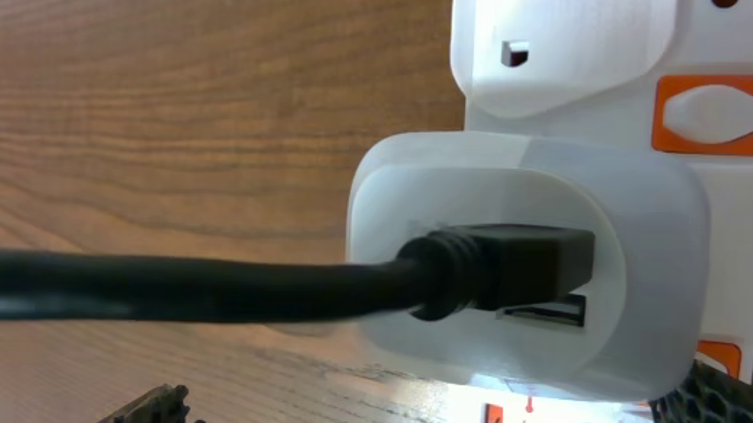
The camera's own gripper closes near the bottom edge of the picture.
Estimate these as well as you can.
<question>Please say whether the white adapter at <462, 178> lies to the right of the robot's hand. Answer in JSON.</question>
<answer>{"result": true}</answer>
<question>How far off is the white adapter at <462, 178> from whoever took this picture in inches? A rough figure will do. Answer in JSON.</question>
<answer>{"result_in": 3}</answer>
